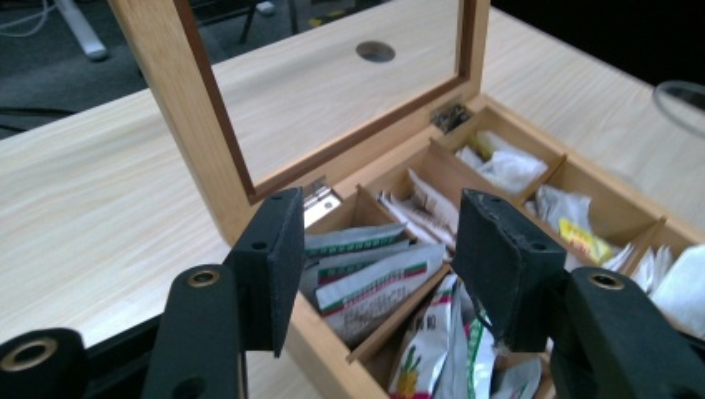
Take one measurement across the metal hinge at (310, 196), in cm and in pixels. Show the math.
Actual size ≈ 1.9 cm
Edge pixels: (304, 187), (323, 214)
Size in pixels = sqrt((323 - 304)^2 + (214 - 187)^2) = 33 px
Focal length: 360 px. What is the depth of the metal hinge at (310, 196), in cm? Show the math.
Distance = focal length * actual size / size in pixels = 360 * 1.9 / 33 = 20.7 cm
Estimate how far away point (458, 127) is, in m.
0.269
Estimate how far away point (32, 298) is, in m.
0.231
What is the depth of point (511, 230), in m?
0.082
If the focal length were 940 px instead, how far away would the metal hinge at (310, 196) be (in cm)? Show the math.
Distance = focal length * actual size / size in pixels = 940 * 1.9 / 33 = 54.1 cm
